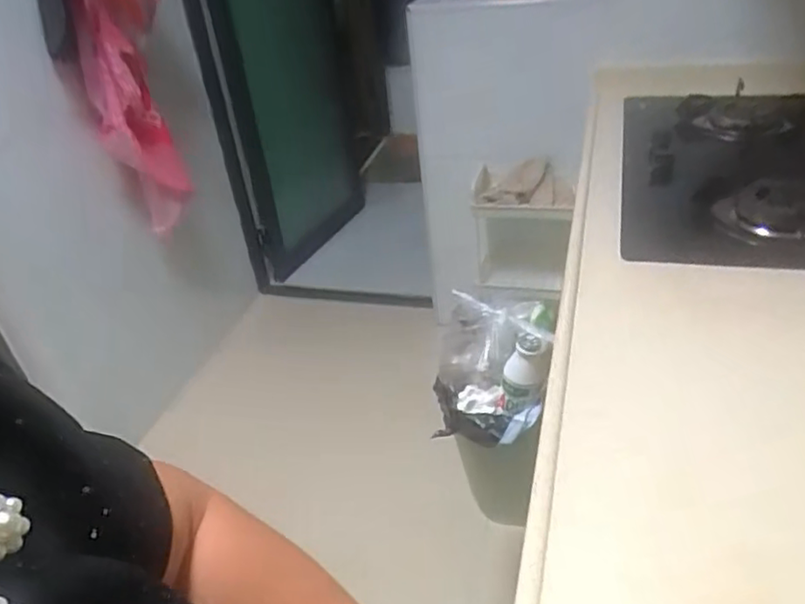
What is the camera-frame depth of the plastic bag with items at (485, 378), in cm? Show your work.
Edge pixels: (506, 300), (483, 445)
Real size parallel to the image plane ~ 21.7 cm
Size in pixels = sqrt((506 - 483)**2 + (445 - 300)**2) = 147 px
Focal length ~ 650 px
Distance = focal length * real size / size in pixels = 650 * 21.7 / 147 = 96.0 cm
